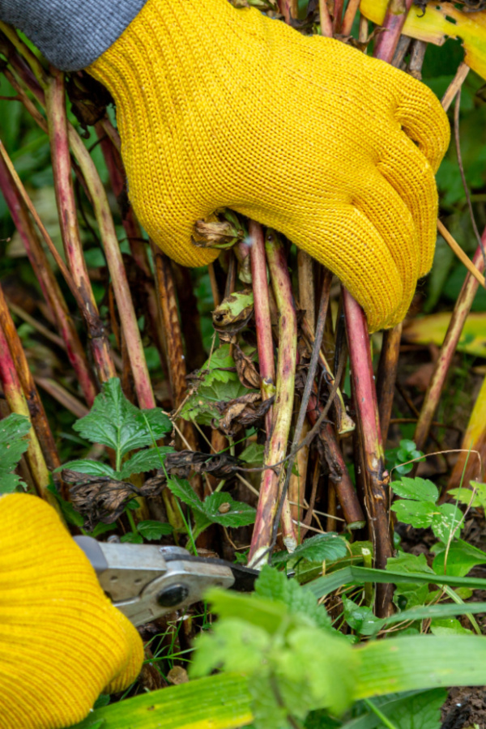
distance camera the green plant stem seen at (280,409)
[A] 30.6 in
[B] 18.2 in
[B]
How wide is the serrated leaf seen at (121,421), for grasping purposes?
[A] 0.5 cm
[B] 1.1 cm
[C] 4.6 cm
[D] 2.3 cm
[C]
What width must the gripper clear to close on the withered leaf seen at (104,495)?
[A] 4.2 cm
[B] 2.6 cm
[B]
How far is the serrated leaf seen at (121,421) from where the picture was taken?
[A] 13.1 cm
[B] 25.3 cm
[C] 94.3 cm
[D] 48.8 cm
[D]
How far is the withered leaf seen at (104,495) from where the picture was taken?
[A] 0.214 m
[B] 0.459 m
[B]
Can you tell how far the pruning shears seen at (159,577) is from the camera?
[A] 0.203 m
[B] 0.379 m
[B]
